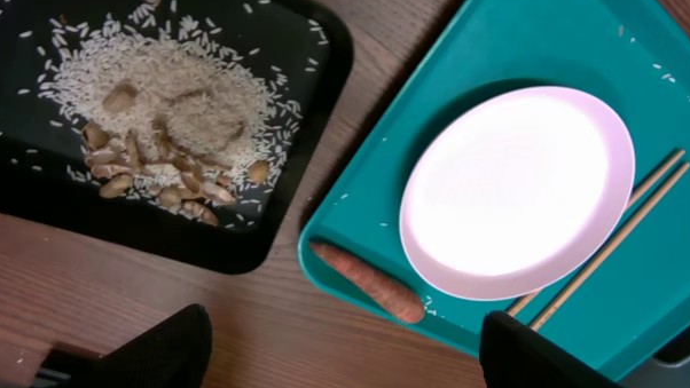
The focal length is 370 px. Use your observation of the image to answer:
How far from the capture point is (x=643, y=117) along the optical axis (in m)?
0.29

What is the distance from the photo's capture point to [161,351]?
0.234ft

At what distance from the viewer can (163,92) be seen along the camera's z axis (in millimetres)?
231

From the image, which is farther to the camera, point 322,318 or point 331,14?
point 322,318

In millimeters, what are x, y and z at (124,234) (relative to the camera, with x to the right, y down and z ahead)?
(-155, 28, 261)

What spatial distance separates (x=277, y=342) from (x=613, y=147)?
13.07 inches

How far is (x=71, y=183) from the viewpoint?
0.26m

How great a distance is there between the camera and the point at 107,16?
0.711 feet

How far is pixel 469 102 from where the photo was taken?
0.27 m

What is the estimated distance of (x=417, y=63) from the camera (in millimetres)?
252

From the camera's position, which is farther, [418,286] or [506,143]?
[418,286]

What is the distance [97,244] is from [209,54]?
174 millimetres

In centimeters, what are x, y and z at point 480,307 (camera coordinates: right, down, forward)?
(13.3, 11.1, 36.2)

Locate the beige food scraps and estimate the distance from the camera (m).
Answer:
(175, 112), 0.233 m

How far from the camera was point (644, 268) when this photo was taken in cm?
36.4

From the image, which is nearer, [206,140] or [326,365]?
[206,140]

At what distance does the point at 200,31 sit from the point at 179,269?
18.6 centimetres

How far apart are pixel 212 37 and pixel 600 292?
417 mm
